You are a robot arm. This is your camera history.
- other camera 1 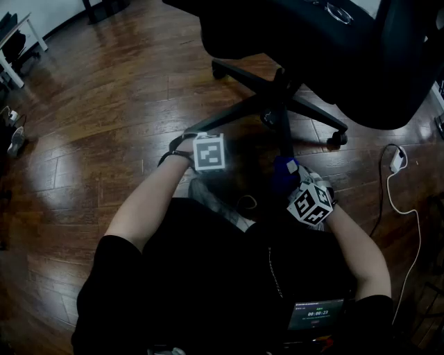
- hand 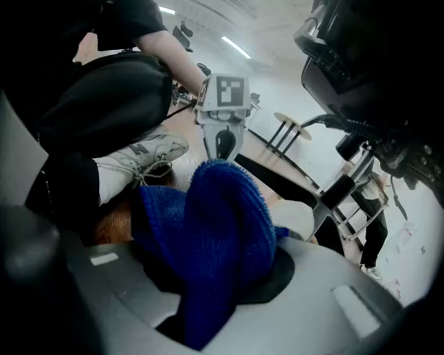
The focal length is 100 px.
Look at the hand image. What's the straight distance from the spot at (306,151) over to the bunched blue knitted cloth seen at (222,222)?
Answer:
Estimated: 2766 millimeters.
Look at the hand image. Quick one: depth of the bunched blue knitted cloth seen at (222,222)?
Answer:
Roughly 58 millimeters.
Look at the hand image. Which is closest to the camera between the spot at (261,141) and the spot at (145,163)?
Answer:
Closer: the spot at (145,163)
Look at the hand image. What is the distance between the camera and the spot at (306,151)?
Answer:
Roughly 1955 millimeters.
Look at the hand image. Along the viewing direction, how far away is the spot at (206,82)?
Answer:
Depth: 141 millimeters.
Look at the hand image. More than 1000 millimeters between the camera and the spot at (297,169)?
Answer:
yes
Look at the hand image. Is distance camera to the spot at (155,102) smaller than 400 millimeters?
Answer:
yes
